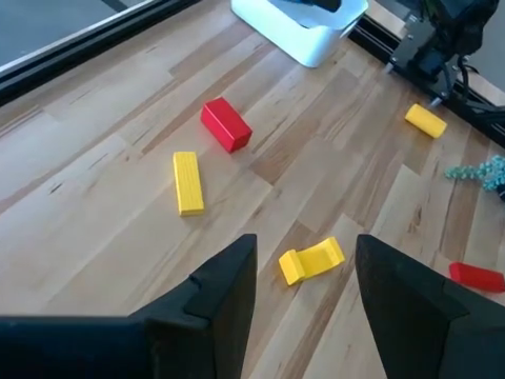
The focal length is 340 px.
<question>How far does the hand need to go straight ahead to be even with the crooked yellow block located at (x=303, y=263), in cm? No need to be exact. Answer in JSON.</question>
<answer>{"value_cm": 22}</answer>
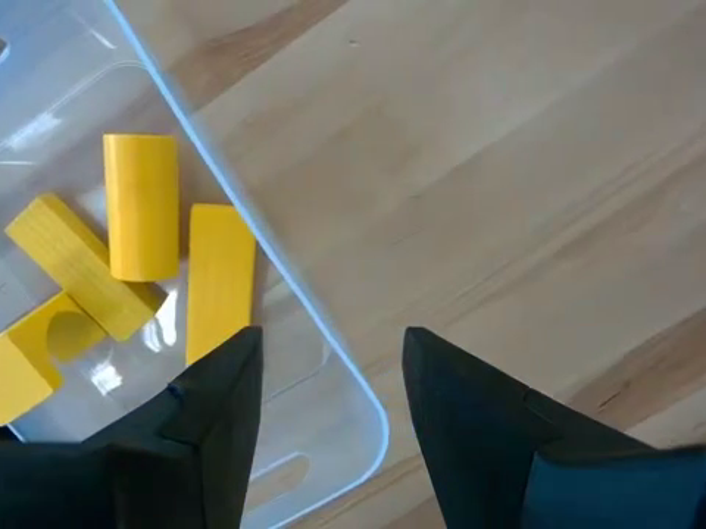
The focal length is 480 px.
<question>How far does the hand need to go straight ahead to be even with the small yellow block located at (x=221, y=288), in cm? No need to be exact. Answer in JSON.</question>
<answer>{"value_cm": 11}</answer>
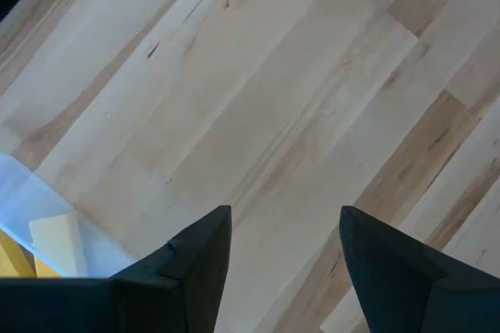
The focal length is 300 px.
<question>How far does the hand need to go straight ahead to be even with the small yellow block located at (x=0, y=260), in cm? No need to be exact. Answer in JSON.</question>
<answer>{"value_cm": 9}</answer>
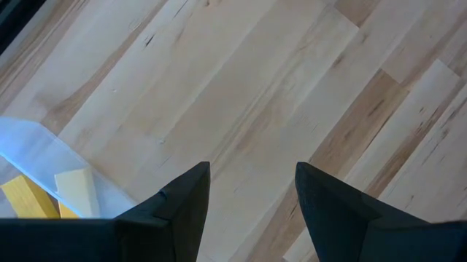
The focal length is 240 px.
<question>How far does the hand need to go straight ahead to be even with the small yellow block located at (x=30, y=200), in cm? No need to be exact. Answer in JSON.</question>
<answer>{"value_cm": 9}</answer>
